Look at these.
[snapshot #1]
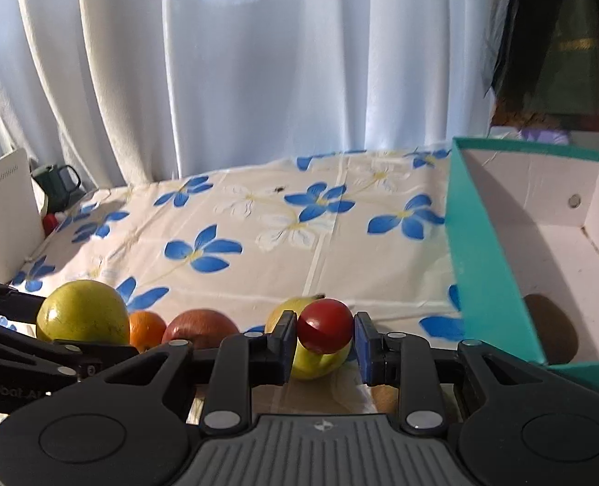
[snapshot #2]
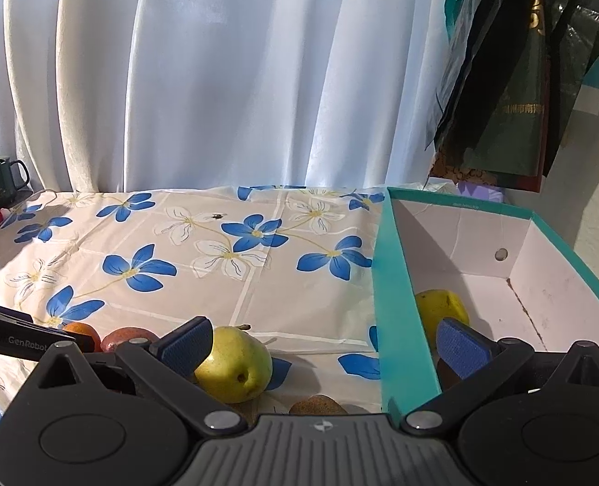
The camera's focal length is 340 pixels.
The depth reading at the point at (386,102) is 22 inches.
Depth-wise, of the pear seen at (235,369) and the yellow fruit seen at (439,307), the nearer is the pear.
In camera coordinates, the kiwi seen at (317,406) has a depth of 9 inches.
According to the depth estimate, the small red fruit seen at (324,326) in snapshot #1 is 5 inches from the camera.
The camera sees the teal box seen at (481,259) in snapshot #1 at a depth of 9 inches.
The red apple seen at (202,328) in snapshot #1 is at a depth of 9 inches.
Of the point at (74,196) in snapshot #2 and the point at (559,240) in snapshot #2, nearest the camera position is the point at (559,240) in snapshot #2.
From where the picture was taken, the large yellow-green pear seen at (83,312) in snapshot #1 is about 5 inches away.
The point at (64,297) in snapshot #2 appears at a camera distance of 13 inches.
